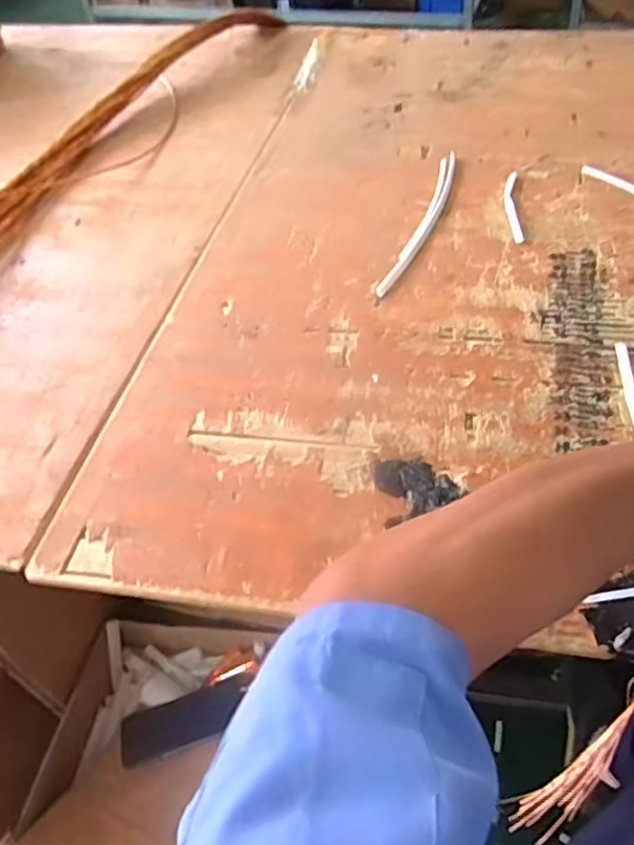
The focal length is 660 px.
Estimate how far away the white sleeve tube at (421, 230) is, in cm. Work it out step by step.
Endpoints: (454, 152), (379, 300)
Real span ≈ 21.9 cm
Apparent span = √((454 - 379)² + (300 - 152)²) = 166 px
Depth = focal length × real span / apparent span = 660 × 21.9 / 166 = 87.1 cm
